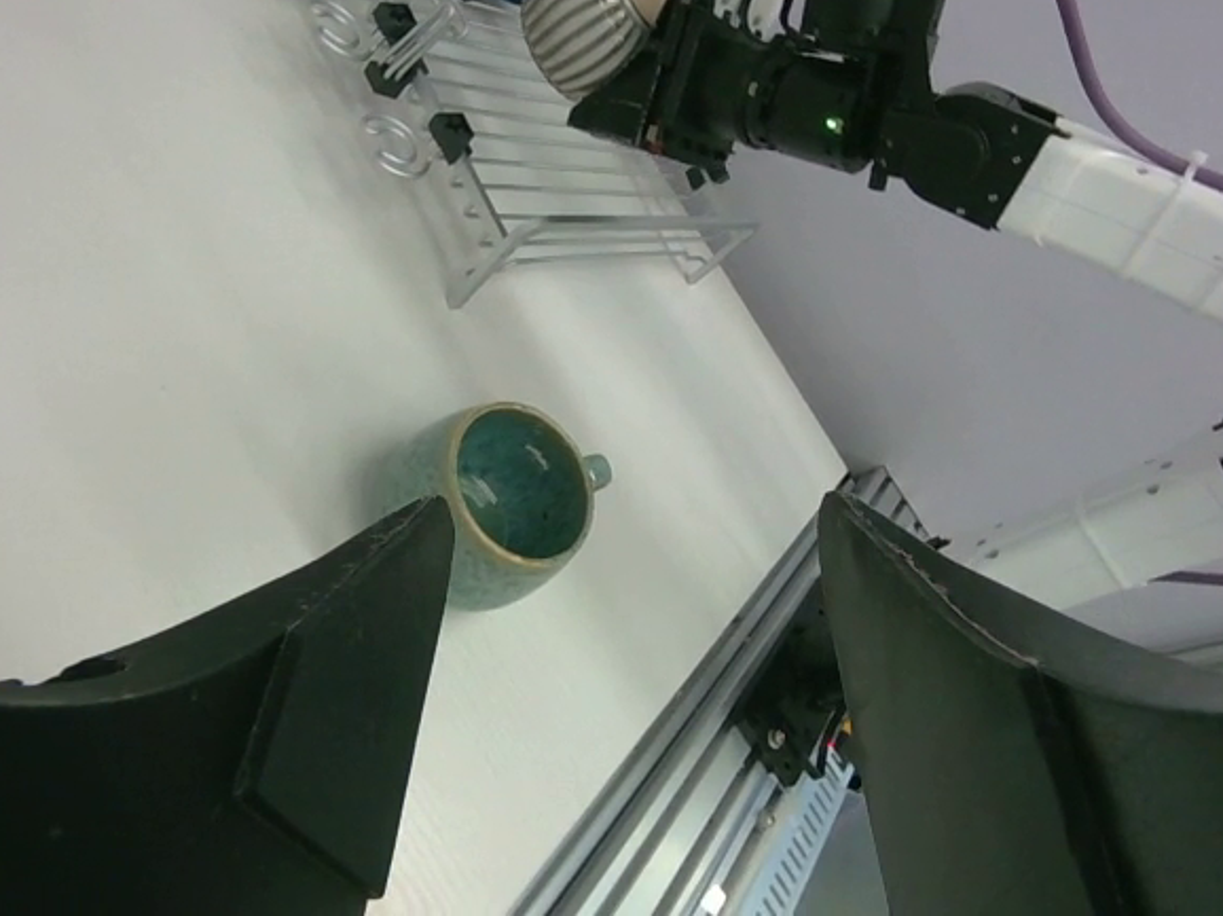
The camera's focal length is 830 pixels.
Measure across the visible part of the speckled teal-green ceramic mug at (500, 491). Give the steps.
Physical size ≈ 9.7 cm
Opposite edges: (448, 416), (557, 572)
Apparent size = √((557 - 448)² + (572 - 416)²) = 190 px
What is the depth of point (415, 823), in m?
0.40
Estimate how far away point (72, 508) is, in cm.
35.6
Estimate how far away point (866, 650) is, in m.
0.12
